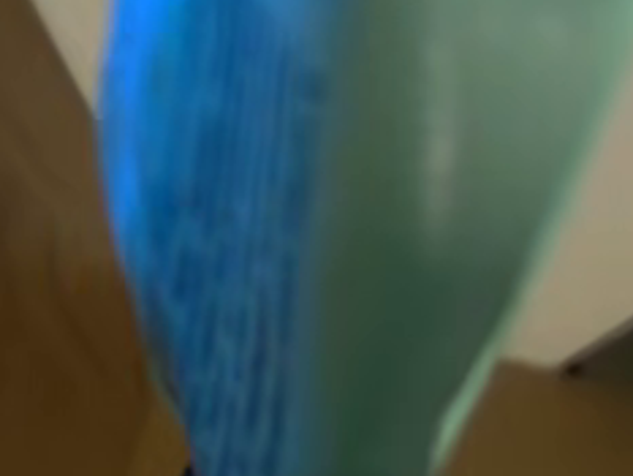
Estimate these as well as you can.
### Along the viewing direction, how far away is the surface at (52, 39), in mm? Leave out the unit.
425

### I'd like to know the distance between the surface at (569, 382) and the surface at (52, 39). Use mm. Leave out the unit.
565

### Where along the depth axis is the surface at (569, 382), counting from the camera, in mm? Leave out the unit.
803

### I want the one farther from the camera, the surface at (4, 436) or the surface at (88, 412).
surface at (88, 412)

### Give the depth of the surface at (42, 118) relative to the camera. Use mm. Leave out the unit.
446

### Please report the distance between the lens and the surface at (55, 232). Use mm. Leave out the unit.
506

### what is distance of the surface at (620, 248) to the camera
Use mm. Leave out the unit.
492

